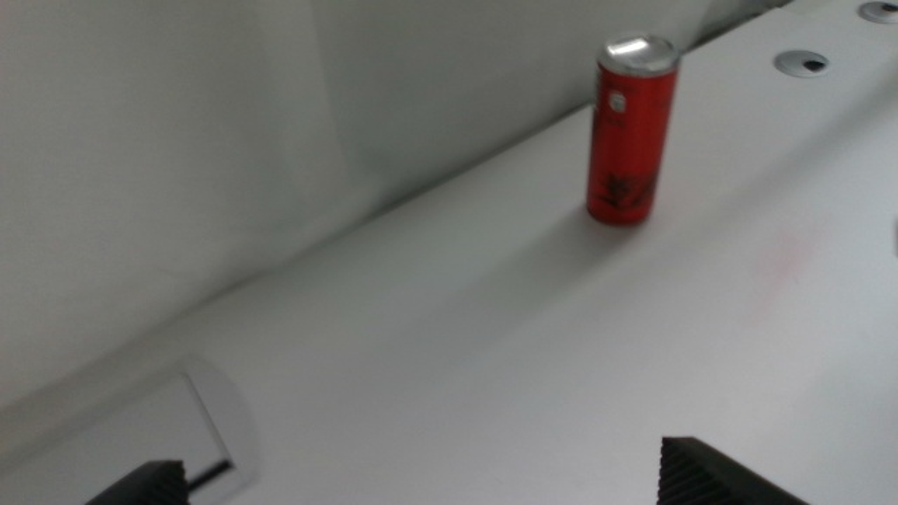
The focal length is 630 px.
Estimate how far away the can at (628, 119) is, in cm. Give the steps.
Actual span ≈ 13.5 cm
Edges: (613, 223), (642, 34)
Span in pixels = √((642 − 613)² + (223 − 34)²) = 191 px
Depth = focal length × actual span / span in pixels = 630 × 13.5 / 191 = 44.5 cm
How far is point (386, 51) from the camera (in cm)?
46.5
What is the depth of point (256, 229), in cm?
49.0
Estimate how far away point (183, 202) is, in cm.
43.4
